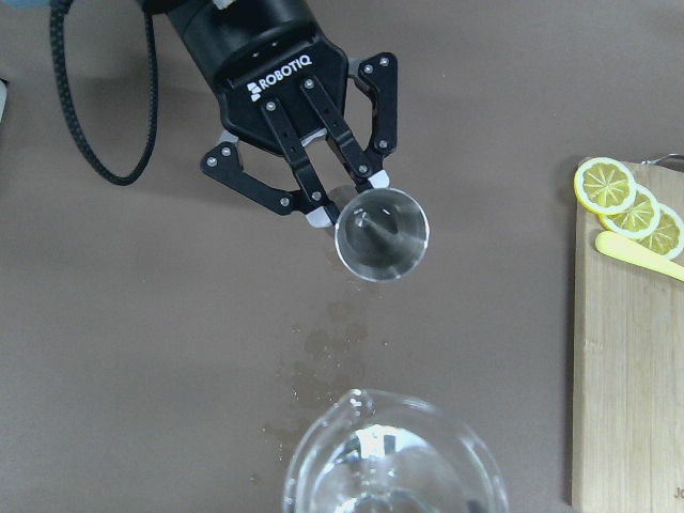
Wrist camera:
Kindly provide the distance between the point at 510,137 and the point at 0,295. [centimetres]
Answer:
51.1 centimetres
I'm trying to tell which is farther from the camera, the point at 510,137 or the point at 27,480.
Answer:
The point at 510,137
For the log: distance between the point at 344,134 and the point at 574,180? [centimetres]
Answer:
30.2 centimetres
When you look at this photo, can you tell me which of the two, the point at 587,185 or the point at 344,134, is positioned farther away from the camera that took it?
Answer:
The point at 587,185
What is the distance between the camera and the point at 0,295? [centimetres]
Answer:
44.7 centimetres
